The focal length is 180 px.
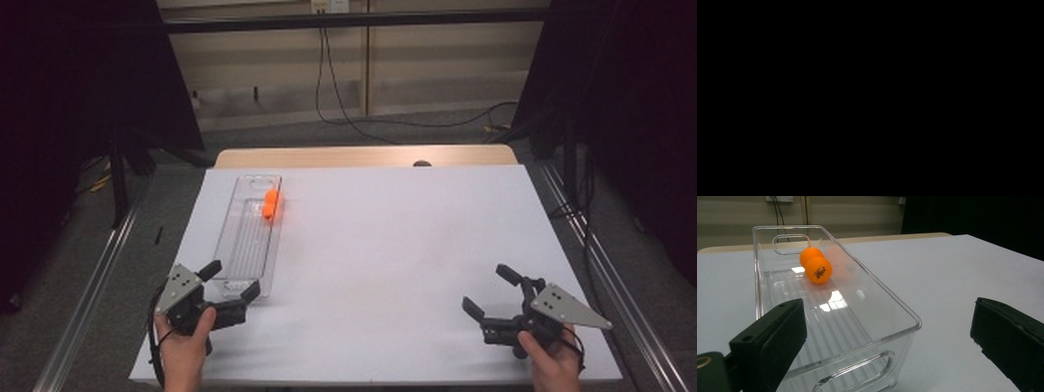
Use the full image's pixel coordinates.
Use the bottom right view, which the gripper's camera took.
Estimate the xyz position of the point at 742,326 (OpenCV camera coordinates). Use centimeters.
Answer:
(-14.7, 3.7, 20.2)

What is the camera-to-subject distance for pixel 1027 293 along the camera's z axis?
33.7 centimetres

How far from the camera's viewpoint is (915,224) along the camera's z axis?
1.403 meters

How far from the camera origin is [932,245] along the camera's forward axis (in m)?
0.511

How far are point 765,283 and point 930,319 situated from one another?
0.248 m

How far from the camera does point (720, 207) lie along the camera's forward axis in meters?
1.121

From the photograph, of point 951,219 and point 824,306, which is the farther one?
point 951,219

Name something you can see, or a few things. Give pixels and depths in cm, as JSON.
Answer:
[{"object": "bin", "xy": [832, 314], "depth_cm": 23.0}]

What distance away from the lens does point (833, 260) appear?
0.887ft

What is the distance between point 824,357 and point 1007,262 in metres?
0.527

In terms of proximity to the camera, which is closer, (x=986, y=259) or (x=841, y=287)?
(x=841, y=287)

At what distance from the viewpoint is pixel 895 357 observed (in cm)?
12.9

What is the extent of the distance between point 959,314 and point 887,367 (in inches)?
6.77

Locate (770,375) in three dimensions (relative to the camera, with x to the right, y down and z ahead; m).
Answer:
(-0.035, 0.029, 0.062)

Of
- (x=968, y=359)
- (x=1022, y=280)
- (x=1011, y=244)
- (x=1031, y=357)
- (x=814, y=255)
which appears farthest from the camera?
(x=1011, y=244)

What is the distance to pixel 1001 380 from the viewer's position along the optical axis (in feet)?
0.584

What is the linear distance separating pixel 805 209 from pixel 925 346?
1.477 m

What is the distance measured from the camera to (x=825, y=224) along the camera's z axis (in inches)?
59.14
